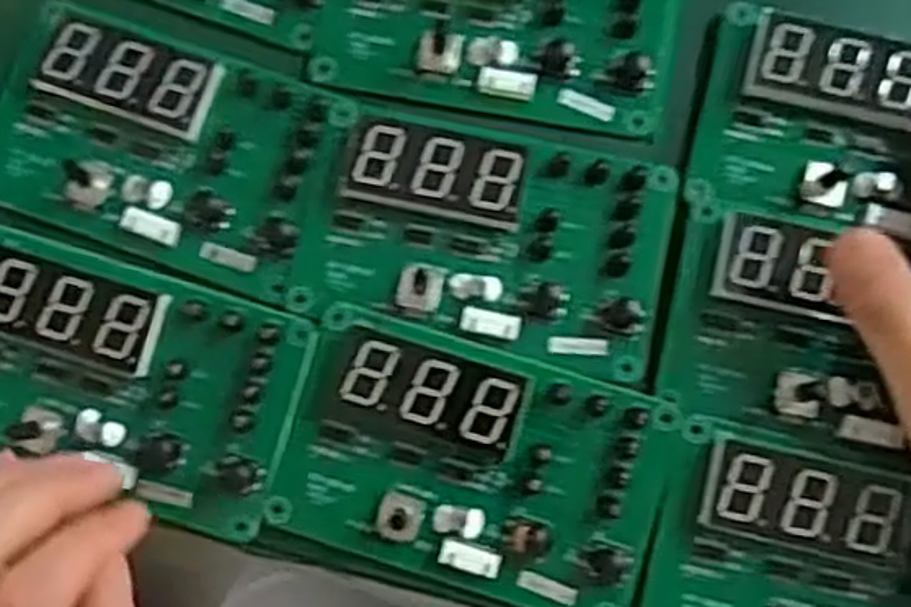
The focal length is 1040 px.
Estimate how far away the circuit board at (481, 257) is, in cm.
34.7
